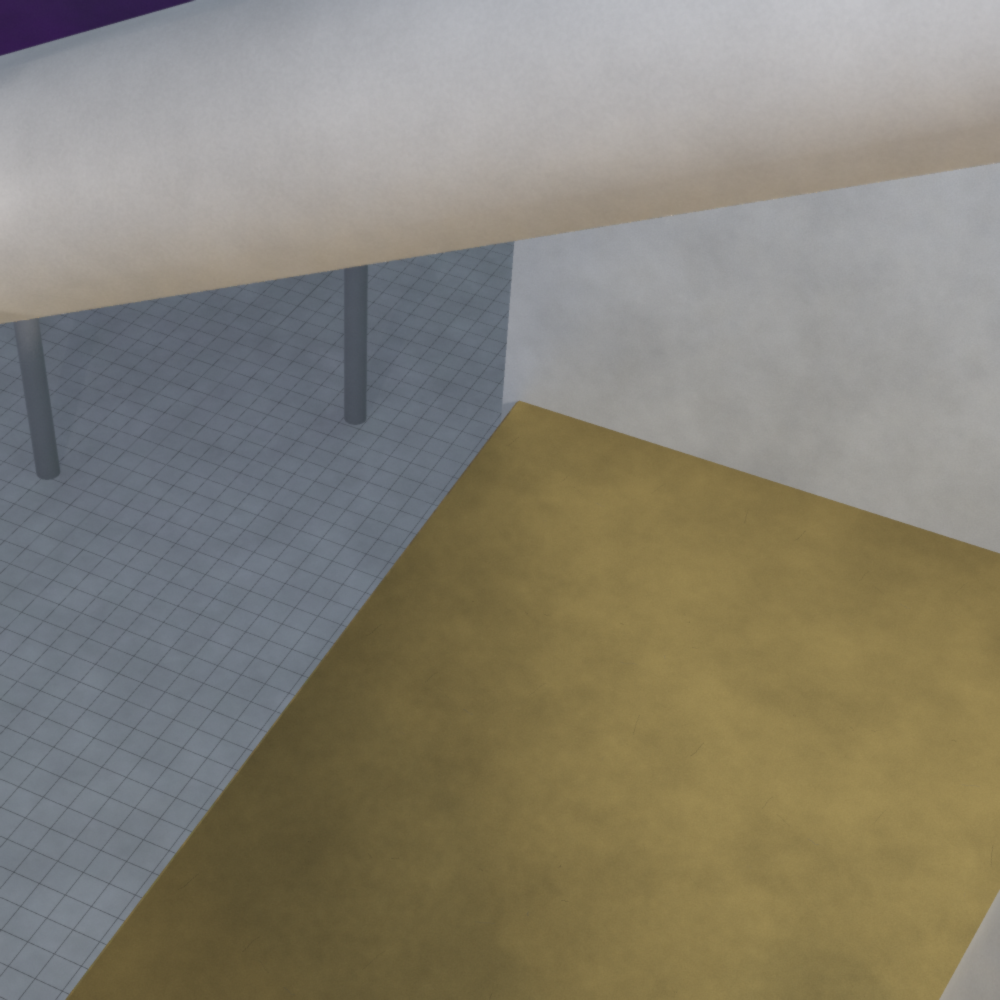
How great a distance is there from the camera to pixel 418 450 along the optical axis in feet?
6.897

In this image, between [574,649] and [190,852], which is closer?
[190,852]

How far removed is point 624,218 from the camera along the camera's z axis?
32.5 cm

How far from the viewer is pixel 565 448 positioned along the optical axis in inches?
43.08

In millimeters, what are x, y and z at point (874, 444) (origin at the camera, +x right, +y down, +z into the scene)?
(227, -34, 1033)

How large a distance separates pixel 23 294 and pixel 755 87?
19.3cm

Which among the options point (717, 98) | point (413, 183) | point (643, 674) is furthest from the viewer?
point (643, 674)

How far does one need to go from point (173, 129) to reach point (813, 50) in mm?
138

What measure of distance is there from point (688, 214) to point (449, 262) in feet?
4.784

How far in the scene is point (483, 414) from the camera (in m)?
2.165

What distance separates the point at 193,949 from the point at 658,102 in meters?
0.596

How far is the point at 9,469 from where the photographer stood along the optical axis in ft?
6.659

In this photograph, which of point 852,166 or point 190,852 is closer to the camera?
point 852,166

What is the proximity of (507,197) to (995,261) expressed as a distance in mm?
667

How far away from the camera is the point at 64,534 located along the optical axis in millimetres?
1949

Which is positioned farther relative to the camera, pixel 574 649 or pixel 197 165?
pixel 574 649

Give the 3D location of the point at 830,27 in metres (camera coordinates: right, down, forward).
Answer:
(0.053, -0.076, 0.275)

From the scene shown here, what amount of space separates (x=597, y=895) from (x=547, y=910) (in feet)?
0.087

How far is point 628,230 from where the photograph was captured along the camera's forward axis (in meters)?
1.017

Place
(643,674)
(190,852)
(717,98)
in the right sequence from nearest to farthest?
(717,98) < (190,852) < (643,674)

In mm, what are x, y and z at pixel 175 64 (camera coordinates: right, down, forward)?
(-67, -89, 350)

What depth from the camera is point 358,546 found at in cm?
196.2

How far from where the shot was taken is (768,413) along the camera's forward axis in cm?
105.2
